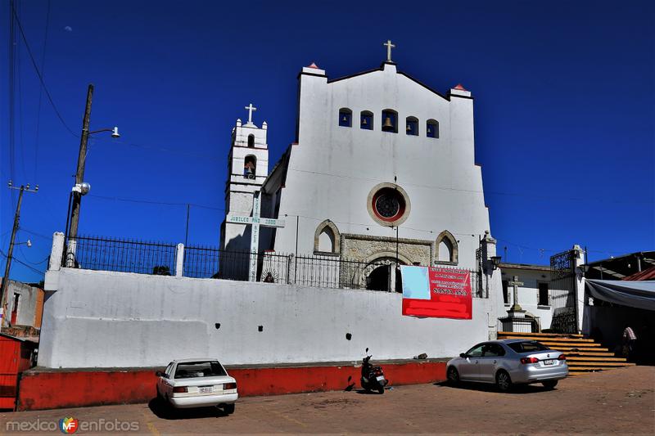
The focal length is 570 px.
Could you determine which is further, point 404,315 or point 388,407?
point 404,315

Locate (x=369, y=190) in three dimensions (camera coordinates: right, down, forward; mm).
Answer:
(1725, -1139, 23484)

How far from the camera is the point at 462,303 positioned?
62.1 feet

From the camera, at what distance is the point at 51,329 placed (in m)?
14.5

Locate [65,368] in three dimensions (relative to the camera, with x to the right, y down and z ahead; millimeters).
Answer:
(-6510, 3749, 14281)

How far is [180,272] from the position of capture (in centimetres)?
1605

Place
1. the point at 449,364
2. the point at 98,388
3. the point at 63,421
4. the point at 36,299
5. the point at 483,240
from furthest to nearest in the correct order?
the point at 36,299
the point at 483,240
the point at 449,364
the point at 98,388
the point at 63,421

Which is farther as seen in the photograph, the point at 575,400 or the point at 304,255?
the point at 304,255

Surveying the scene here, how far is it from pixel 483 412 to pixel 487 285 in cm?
897

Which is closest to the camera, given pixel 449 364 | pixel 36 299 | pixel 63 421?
pixel 63 421

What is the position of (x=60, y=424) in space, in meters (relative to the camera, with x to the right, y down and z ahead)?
(-5.22, 4.04, 11.23)

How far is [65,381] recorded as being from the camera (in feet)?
44.0

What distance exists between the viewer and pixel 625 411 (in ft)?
36.4

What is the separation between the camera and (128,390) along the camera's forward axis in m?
13.9

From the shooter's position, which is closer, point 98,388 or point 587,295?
point 98,388

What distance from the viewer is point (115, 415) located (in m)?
12.1

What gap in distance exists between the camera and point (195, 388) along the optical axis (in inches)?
446

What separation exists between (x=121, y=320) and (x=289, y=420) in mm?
6210

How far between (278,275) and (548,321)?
21.3 meters

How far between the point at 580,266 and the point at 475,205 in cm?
490

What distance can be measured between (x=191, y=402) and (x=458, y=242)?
1532cm

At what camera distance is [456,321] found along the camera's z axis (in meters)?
18.7

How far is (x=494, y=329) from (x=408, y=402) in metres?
7.69
